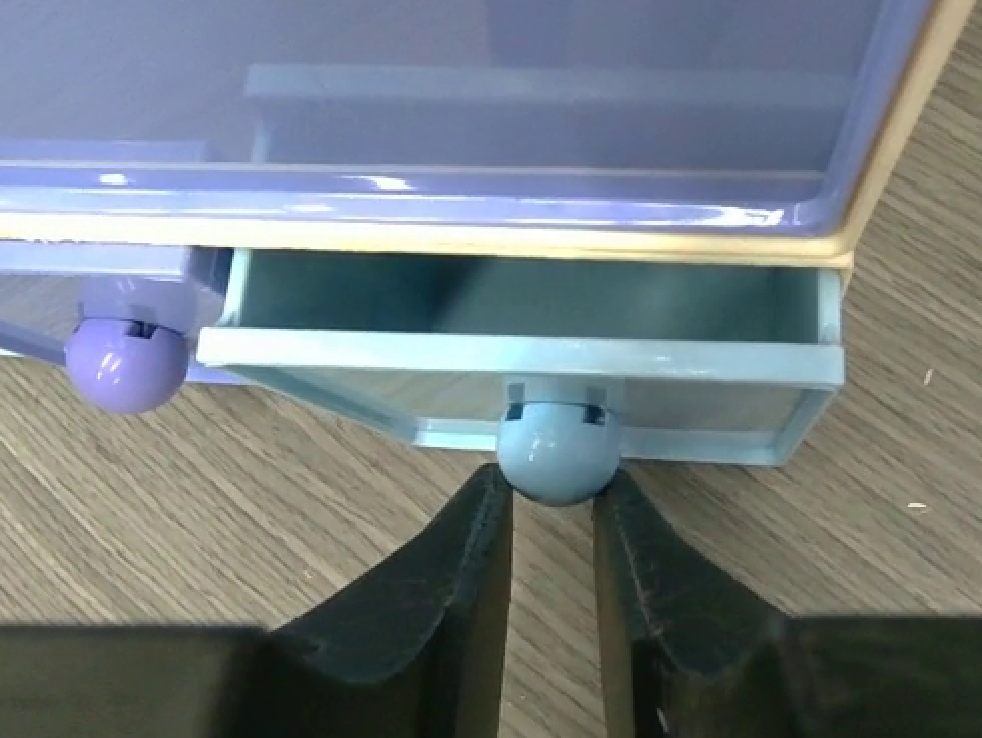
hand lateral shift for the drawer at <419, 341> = 1.5 centimetres to the left.
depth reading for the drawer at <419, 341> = 10.4 centimetres.
